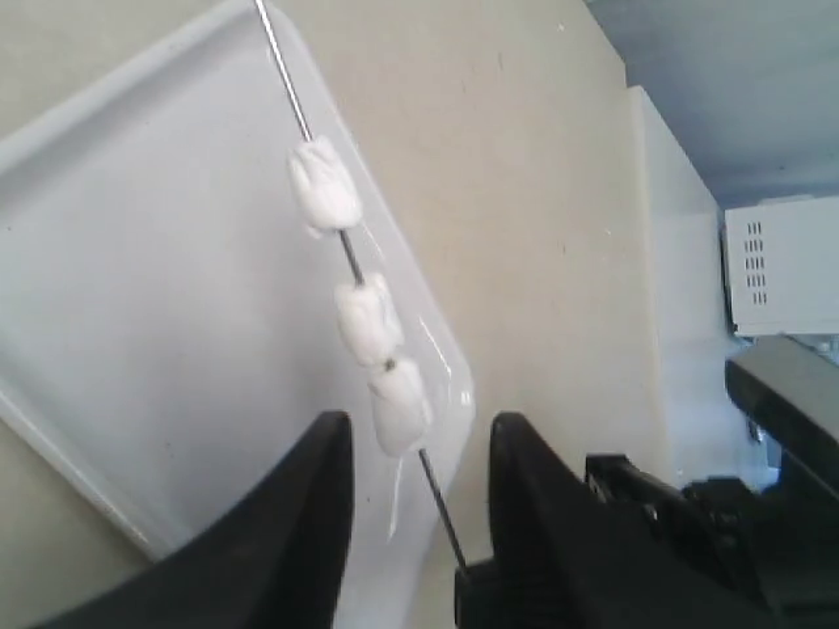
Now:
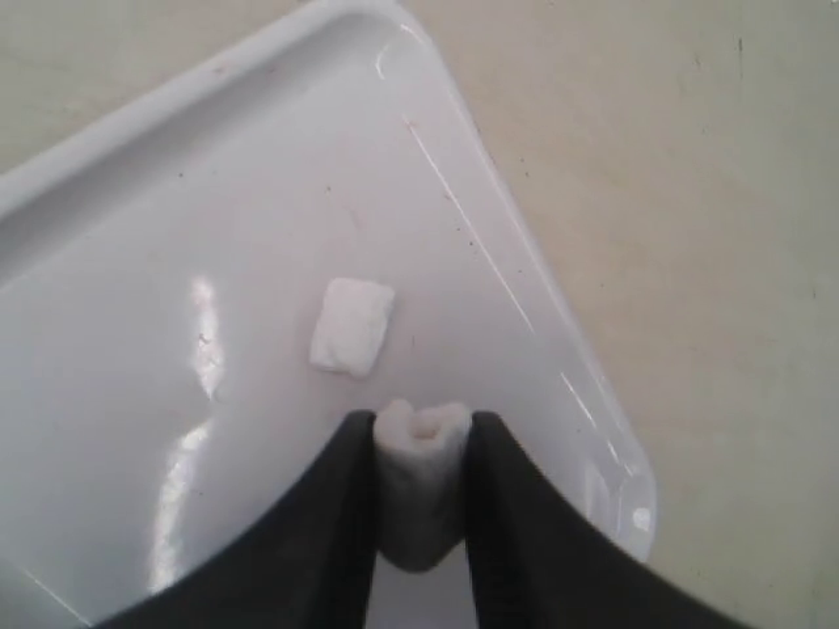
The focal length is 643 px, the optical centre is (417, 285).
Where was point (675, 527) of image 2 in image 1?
[486, 410]
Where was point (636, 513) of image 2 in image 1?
[462, 394]
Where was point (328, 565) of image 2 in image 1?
on the gripper
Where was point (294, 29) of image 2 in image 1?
[217, 21]
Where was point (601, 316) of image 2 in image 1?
[430, 252]
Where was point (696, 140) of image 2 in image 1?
[483, 130]
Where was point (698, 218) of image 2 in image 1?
[487, 187]
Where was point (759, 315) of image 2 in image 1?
[531, 262]
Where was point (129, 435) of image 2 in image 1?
[137, 302]
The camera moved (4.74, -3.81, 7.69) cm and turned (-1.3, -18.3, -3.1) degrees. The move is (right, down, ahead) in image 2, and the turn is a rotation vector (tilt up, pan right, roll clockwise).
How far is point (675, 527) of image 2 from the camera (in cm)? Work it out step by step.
In image 1: (486, 410)
Lens distortion: small
With the camera's turn undone = (486, 410) rotated by (1.3, 18.3, 3.1) degrees = (701, 415)
Parallax in y = 415 - 527 = -112 px
Pixels from centre = 415 - 285 = 130 px
Depth = (focal length × move down - pixels from centre × move ahead) / parallax = (643 × (-3.81) - 130 × 7.69) / (-112) = (-2449.83 - 999.7) / (-112) = -3449.53 / (-112) = 30.8 cm
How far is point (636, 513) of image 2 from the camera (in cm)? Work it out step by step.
In image 1: (462, 394)
Lens distortion: small
With the camera's turn undone = (462, 394) rotated by (1.3, 18.3, 3.1) degrees = (674, 395)
Parallax in y = 395 - 513 = -118 px
Pixels from centre = 395 - 285 = 110 px
Depth = (focal length × move down - pixels from centre × move ahead) / parallax = (643 × (-3.81) - 110 × 7.69) / (-118) = (-2449.83 - 845.9) / (-118) = -3295.73 / (-118) = 27.9 cm
